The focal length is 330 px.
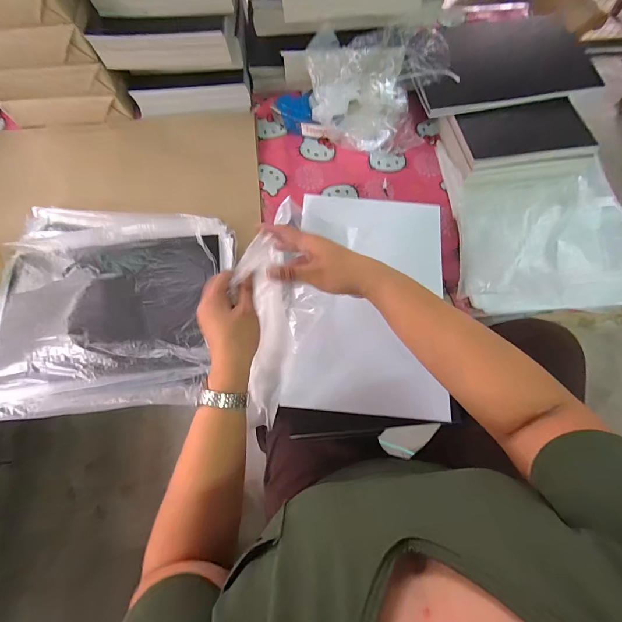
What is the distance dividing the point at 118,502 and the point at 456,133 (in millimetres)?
1435

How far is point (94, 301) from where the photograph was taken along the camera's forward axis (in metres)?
0.544

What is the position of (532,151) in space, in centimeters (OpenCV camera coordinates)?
(53.6, -38.7, 79.1)

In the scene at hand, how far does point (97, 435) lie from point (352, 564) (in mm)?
1173

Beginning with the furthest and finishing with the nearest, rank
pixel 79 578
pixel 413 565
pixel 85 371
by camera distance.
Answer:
pixel 79 578 > pixel 85 371 > pixel 413 565

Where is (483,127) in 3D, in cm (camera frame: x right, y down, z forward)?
(45.1, -48.0, 85.1)

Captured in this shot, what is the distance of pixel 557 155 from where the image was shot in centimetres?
72.0

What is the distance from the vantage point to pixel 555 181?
0.650 m

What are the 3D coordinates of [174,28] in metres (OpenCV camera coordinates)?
(-0.268, -0.555, 0.640)

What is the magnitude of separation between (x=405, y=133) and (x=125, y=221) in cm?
59.5

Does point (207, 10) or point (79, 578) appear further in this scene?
point (79, 578)

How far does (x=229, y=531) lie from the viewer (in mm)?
357

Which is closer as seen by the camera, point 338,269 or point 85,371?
point 338,269

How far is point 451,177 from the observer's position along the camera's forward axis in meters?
0.663

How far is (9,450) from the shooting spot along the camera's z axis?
1067 millimetres

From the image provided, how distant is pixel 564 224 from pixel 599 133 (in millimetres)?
1599

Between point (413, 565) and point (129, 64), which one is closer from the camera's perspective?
point (413, 565)

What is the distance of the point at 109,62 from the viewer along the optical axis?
650 mm

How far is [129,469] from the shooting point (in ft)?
3.638

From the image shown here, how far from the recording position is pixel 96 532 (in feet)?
3.446

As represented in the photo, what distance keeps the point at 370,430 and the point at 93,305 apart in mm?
503

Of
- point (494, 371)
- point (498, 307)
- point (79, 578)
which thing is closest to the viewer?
point (494, 371)

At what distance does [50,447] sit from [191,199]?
95.3cm
